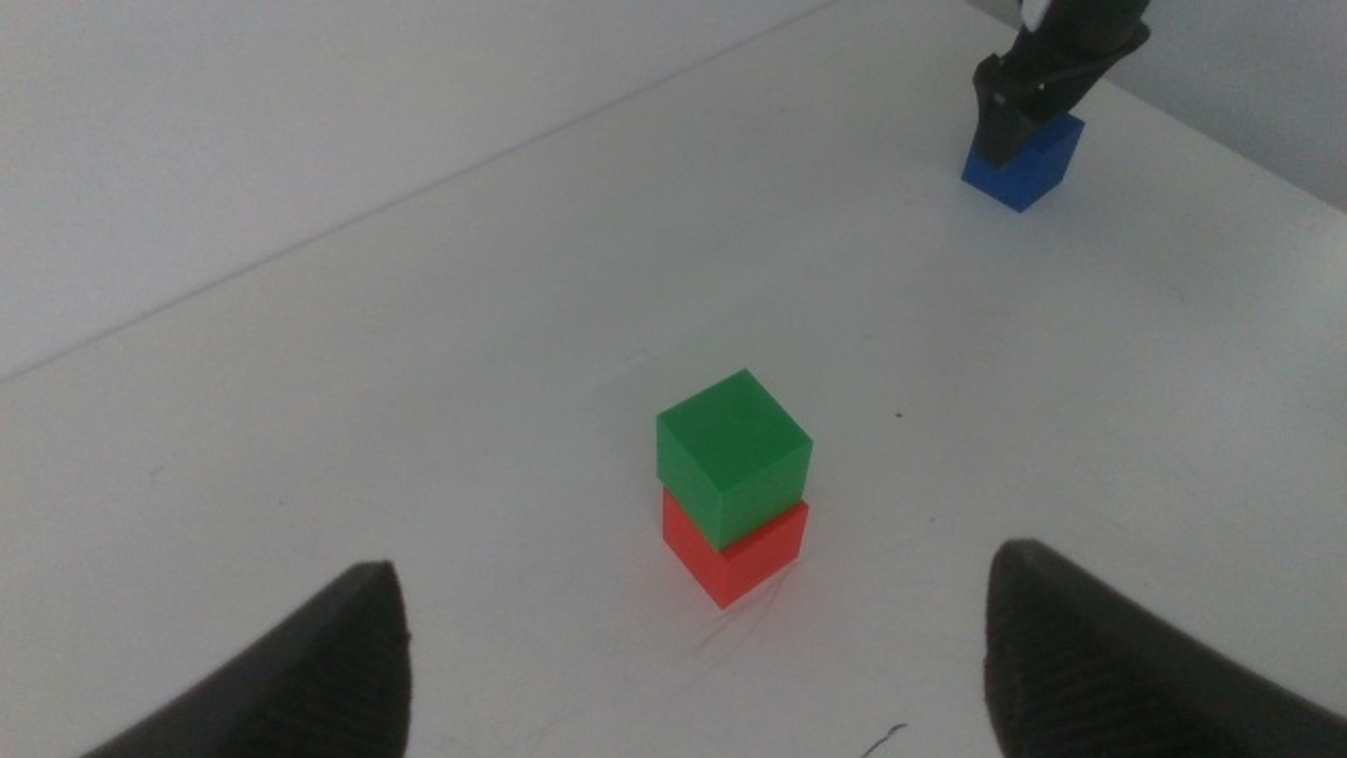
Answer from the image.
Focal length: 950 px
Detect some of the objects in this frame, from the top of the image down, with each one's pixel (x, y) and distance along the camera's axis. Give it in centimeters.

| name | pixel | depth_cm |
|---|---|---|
| green cube | [733, 460] | 40.2 |
| red cube | [727, 575] | 44.8 |

